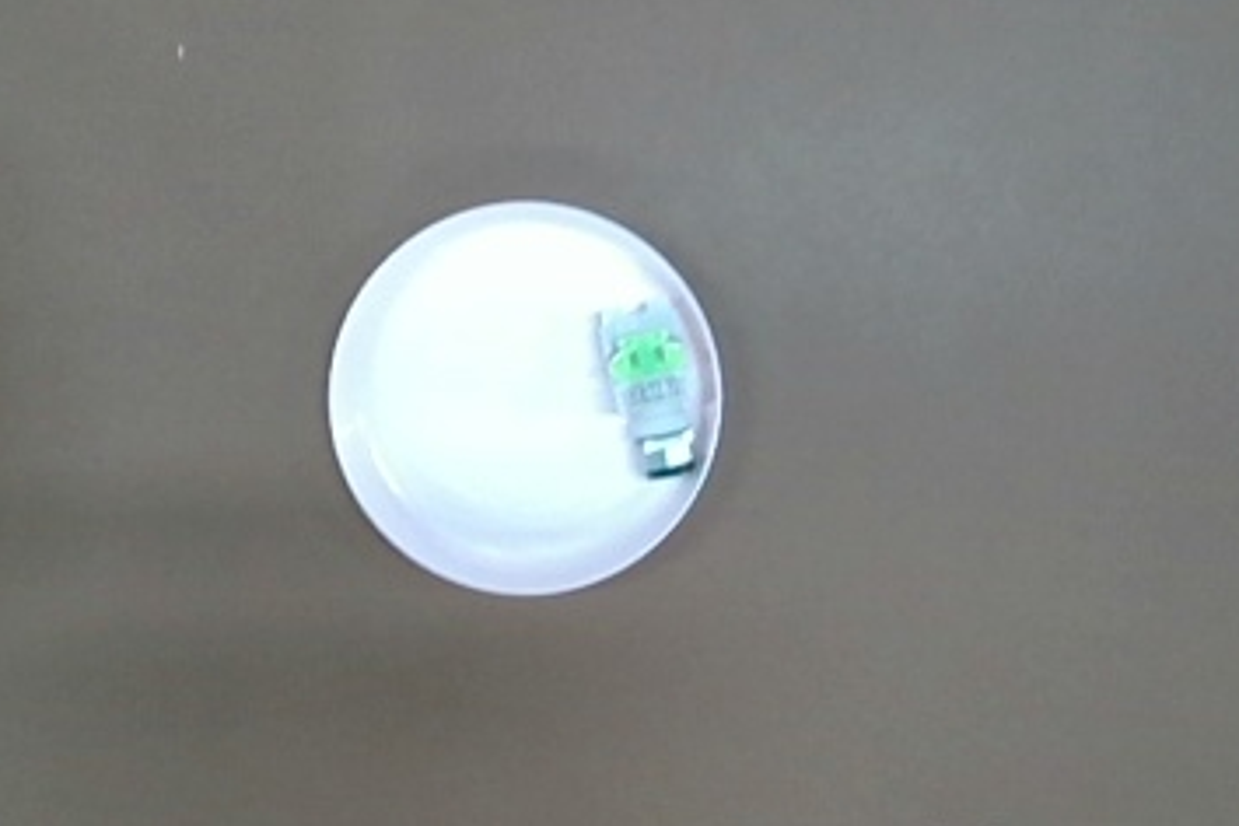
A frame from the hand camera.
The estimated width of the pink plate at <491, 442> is 7.3 in.
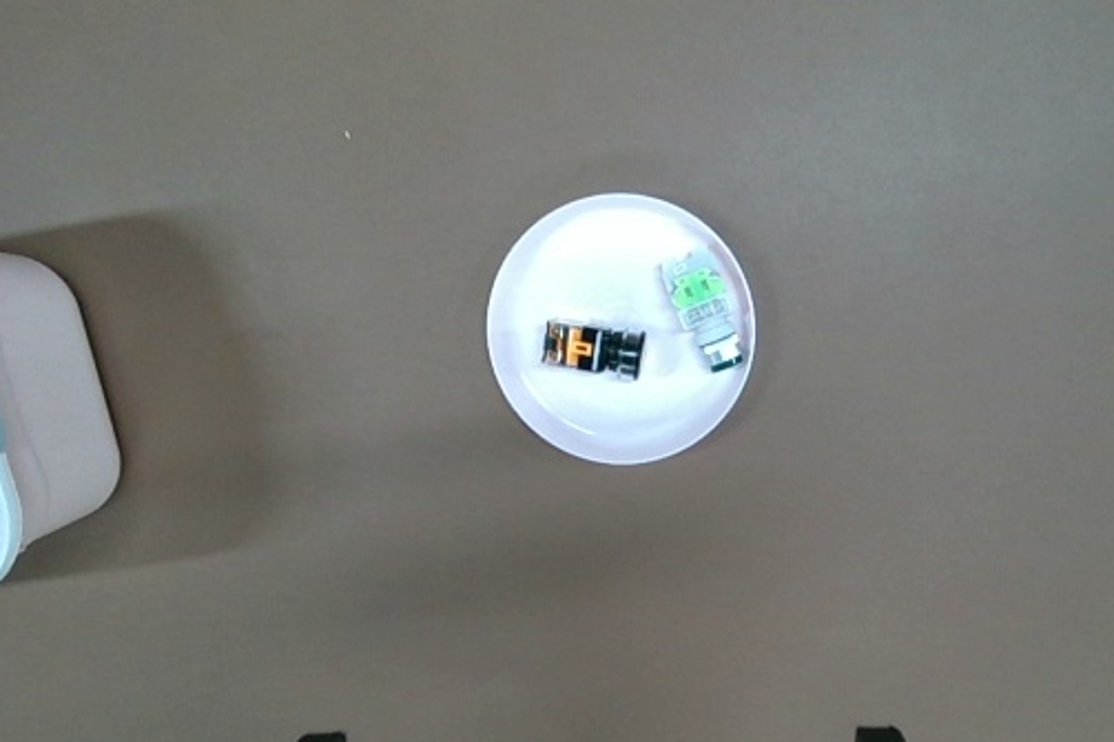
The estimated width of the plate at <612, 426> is 7.3 in.
